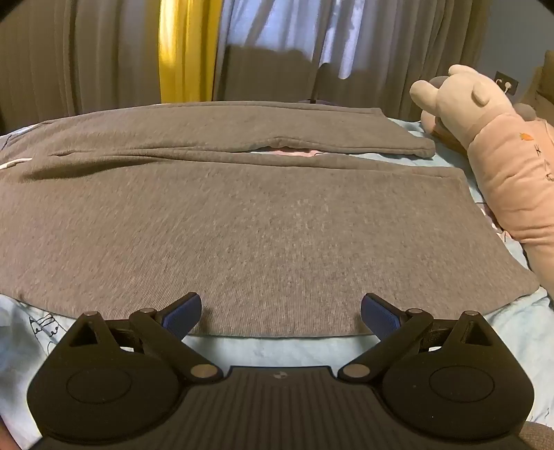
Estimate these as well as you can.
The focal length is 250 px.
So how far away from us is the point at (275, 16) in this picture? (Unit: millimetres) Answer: Roughly 865 millimetres.
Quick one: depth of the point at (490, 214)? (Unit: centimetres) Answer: Roughly 30.9 centimetres.
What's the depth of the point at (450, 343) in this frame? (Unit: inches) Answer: Roughly 2.5 inches.
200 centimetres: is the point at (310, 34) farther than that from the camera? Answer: No.
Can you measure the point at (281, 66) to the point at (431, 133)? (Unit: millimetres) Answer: Roughly 853 millimetres.
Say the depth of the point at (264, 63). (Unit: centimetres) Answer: Roughly 102.9 centimetres.
